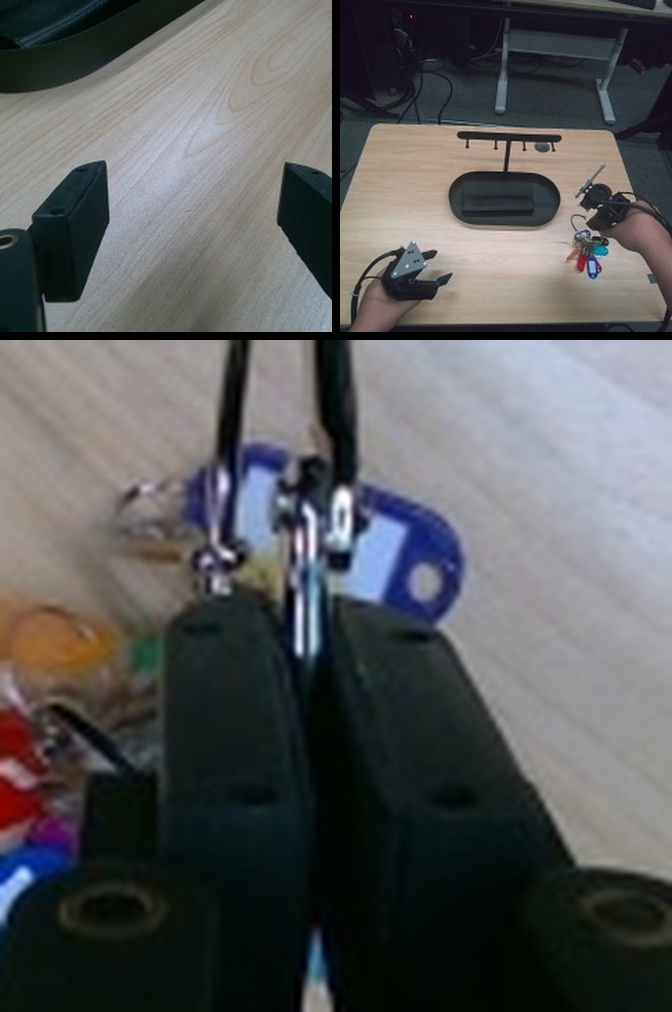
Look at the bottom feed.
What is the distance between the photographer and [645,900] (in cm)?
7.8

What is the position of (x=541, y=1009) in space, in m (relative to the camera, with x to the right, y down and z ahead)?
(0.011, 0.018, 0.072)

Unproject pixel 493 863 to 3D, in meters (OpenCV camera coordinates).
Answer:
(0.009, 0.011, 0.080)

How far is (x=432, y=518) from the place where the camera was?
219 millimetres

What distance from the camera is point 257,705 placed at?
93mm

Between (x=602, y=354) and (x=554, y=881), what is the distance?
162 millimetres

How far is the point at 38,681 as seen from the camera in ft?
0.68

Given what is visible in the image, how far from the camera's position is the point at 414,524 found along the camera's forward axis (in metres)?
0.22

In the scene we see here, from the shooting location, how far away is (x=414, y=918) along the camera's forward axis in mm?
80

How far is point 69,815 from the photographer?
203 mm

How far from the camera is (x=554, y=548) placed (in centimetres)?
22.6

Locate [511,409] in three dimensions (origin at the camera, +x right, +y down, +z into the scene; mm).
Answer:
(28, -44, 221)

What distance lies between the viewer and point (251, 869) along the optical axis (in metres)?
0.08
